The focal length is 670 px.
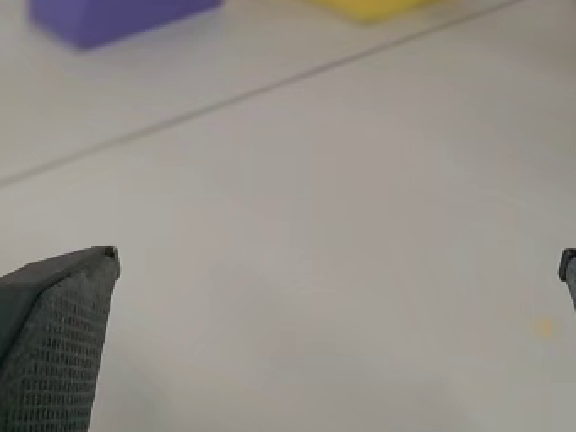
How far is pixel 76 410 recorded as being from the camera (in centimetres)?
8.5

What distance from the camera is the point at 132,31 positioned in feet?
1.125

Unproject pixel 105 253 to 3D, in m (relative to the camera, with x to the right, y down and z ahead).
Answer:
(-0.028, 0.006, 0.103)

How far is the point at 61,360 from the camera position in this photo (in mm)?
80

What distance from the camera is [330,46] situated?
1.140 ft

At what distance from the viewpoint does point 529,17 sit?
40.3 cm

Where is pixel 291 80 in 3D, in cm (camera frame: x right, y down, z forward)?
(0.2, -6.5, 31.9)

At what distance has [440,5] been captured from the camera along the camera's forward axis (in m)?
0.401

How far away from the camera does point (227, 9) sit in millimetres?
380

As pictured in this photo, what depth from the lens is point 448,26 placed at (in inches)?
15.04

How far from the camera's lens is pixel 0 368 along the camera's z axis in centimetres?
6.5

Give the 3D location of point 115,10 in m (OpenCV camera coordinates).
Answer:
(-0.086, -0.102, 0.331)
